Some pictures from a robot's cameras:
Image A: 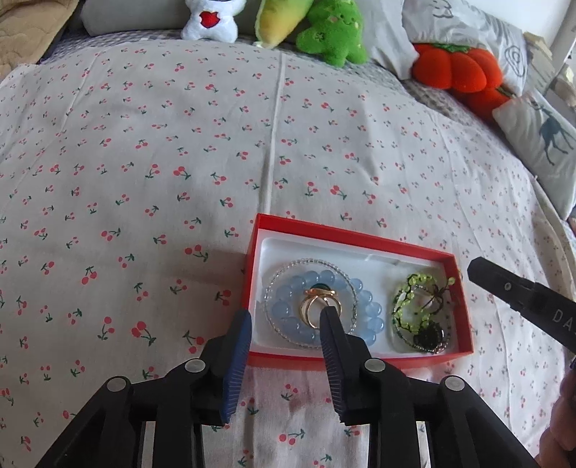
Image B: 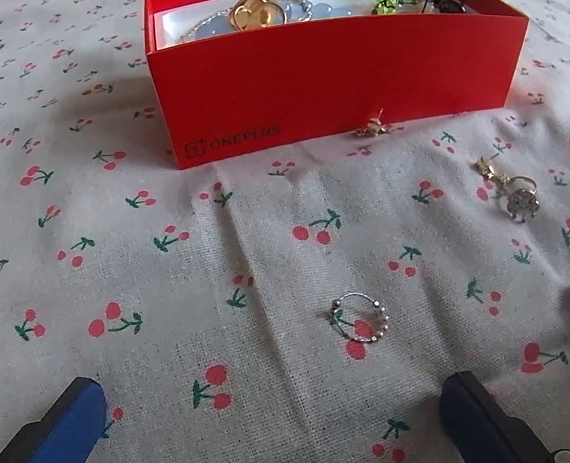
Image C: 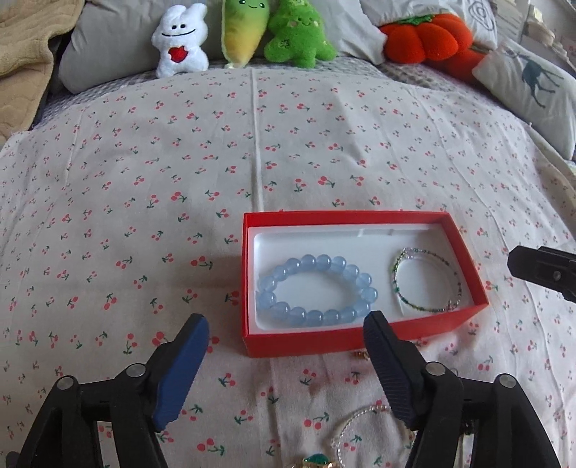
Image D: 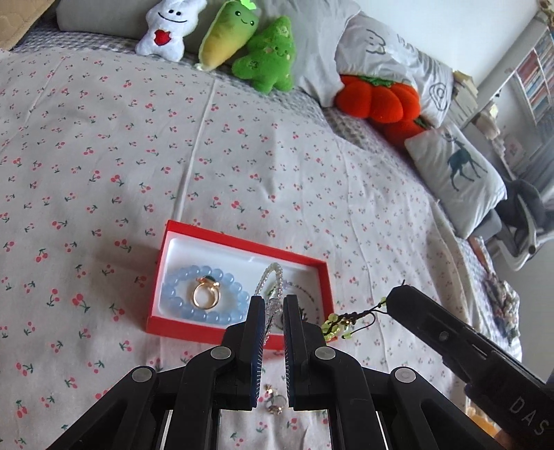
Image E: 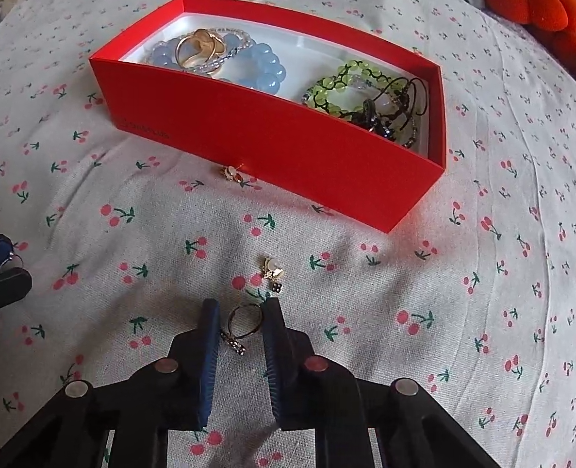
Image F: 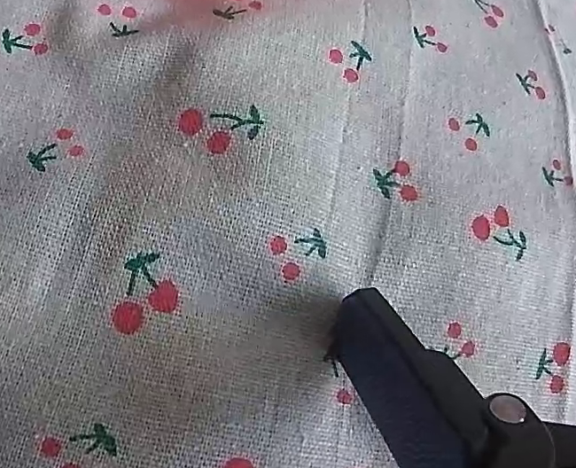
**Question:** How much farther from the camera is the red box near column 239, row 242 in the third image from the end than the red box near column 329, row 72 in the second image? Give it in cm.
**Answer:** 9.8

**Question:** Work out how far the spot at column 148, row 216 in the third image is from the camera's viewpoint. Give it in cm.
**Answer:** 25.0

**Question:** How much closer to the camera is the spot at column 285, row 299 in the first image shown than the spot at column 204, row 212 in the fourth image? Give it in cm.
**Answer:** 13.6

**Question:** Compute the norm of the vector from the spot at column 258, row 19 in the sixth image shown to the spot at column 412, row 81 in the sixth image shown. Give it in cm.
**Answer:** 4.6

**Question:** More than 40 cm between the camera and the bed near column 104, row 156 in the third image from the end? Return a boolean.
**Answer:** False

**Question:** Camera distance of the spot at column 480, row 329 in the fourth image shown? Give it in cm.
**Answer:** 40.4

